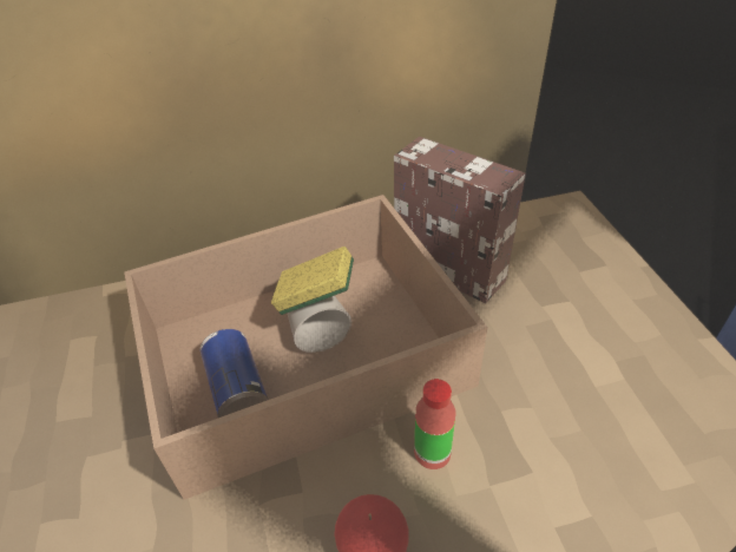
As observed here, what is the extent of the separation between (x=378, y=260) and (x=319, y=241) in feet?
0.393

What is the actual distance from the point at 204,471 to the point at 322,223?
395mm

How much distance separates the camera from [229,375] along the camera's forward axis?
71.4cm

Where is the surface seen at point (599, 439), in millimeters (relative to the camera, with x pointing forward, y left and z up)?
(712, -281, -199)

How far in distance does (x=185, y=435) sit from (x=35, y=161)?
68.1cm

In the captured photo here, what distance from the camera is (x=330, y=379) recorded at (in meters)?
0.643

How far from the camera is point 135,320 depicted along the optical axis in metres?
0.720

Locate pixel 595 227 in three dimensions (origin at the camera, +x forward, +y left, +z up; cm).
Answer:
(100.1, -38.5, 8.3)

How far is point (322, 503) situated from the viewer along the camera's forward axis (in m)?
0.662

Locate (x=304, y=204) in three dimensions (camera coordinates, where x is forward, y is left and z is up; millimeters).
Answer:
(1209, 135, 151)

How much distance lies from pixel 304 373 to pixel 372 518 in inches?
10.28

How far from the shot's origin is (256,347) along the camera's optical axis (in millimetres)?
831

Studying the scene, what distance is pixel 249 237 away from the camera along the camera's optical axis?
0.831 m

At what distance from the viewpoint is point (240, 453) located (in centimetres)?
65.3

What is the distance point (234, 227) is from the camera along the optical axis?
3.941 feet

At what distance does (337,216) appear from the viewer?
2.859 feet

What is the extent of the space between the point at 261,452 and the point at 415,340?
27.9cm
